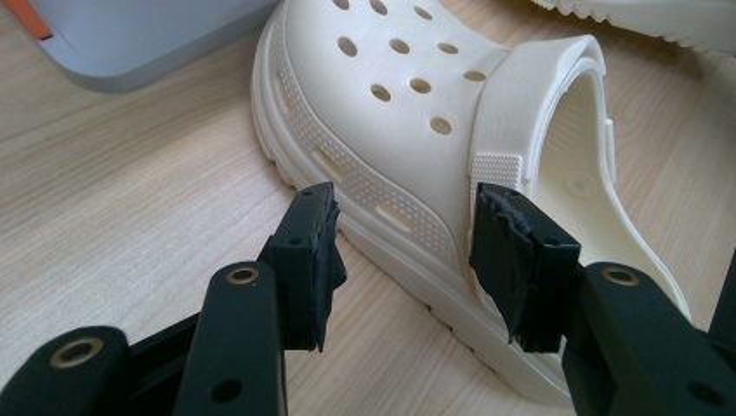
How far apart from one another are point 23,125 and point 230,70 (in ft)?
0.307

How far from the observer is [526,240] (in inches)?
3.11

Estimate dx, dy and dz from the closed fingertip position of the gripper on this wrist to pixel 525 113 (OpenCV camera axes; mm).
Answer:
(42, -33, 11)

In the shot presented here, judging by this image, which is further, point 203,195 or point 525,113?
point 203,195

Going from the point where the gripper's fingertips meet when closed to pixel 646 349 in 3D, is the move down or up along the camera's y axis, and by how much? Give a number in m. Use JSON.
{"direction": "down", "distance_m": 0.019}

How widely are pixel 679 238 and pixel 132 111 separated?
1.175 ft

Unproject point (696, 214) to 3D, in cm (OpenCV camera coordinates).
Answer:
(25.3, 0.5, 28.8)

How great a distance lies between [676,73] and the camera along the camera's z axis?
0.346 meters

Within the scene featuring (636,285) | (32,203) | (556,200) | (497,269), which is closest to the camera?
(636,285)

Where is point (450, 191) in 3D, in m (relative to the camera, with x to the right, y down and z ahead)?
(0.031, -0.006, 0.141)

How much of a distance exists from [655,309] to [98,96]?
22.0 centimetres

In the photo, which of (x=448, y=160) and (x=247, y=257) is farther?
(x=247, y=257)

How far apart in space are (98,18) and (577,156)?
23.7 centimetres

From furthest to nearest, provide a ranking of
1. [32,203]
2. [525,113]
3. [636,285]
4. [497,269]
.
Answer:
[32,203] > [525,113] > [497,269] > [636,285]

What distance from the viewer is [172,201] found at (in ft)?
0.561

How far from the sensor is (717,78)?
367mm

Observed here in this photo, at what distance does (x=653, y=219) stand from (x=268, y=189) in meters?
0.269

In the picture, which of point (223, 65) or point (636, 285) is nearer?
point (636, 285)

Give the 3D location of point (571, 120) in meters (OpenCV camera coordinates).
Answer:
(0.091, -0.039, 0.167)

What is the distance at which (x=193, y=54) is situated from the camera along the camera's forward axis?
0.642 feet

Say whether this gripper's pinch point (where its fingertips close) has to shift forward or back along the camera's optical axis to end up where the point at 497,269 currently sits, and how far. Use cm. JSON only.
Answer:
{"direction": "back", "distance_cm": 1.9}

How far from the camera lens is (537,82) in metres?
0.125

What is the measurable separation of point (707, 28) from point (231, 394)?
16.23 inches

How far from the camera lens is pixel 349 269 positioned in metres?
0.187

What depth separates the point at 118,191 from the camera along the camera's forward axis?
0.542 feet

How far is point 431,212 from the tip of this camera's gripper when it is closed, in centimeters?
4.0

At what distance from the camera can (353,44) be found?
153 millimetres
